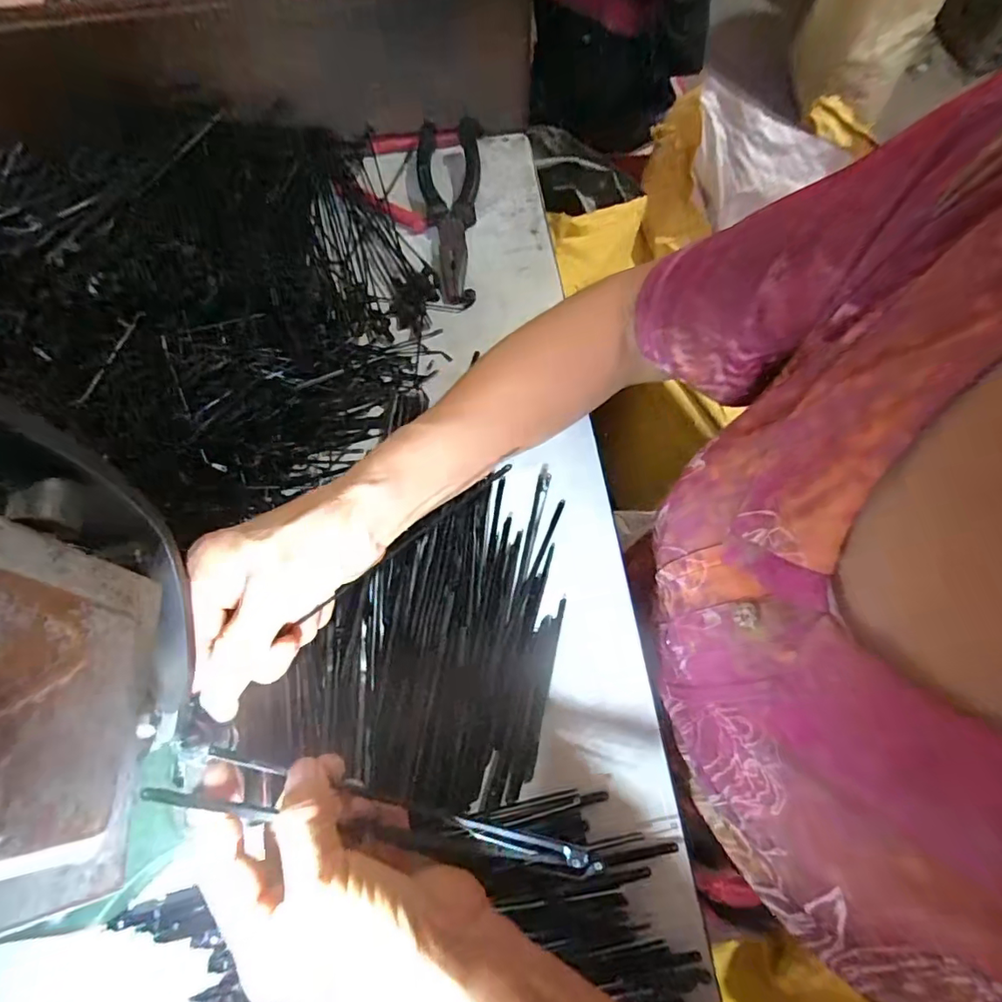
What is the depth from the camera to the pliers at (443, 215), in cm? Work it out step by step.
Opposite edges: (463, 118), (463, 307)
True size across the view ≈ 15.8 cm
Apparent size = 307 - 118 = 189 px
Focal length ≈ 540 px
Distance from the camera = focal length × true size / apparent size = 540 × 15.8 / 189 = 45.1 cm
